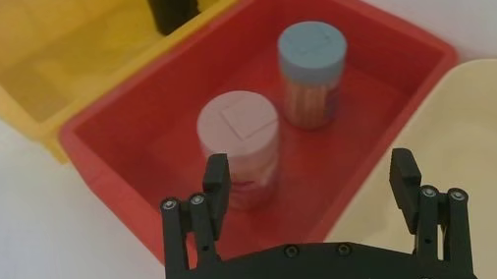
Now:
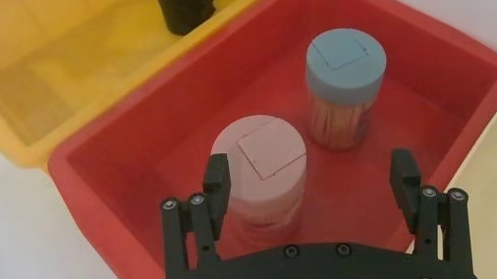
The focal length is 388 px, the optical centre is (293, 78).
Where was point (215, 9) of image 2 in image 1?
[199, 11]
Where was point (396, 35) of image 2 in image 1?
[358, 29]
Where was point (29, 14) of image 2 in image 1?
[32, 18]
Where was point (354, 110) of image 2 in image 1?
[320, 89]
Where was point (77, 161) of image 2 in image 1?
[83, 134]
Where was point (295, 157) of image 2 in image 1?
[269, 122]
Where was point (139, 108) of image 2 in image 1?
[136, 91]
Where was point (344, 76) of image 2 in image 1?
[310, 58]
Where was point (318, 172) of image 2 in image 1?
[293, 148]
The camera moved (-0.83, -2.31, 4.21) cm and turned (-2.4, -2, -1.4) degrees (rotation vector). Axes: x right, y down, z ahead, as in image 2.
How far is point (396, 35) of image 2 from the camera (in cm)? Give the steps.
In image 1: (358, 29)
Lens distortion: small
Without the rotation = (358, 29) rotated by (2.4, 2, 1.4) degrees = (374, 14)
Disparity in x = 374 - 396 = -22 px
Pixels from centre = 374 - 293 = 81 px
Depth = (focal length * move right - pixels from centre * move ahead) / disparity = (388 * (-0.83) - 81 * 4.21) / (-22) = (-322.04 - 341.01) / (-22) = -663.05 / (-22) = 30.1 cm
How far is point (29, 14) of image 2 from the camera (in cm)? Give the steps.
In image 1: (32, 18)
Lens distortion: small
Without the rotation = (32, 18) rotated by (2.4, 2, 1.4) degrees = (51, -3)
Disparity in x = 51 - 29 = 22 px
Pixels from centre = 51 - 293 = -242 px
Depth = (focal length * move right - pixels from centre * move ahead) / disparity = (388 * (-0.83) - (-242) * 4.21) / 22 = (-322.04 - (-1018.82)) / 22 = 696.78 / 22 = 31.7 cm
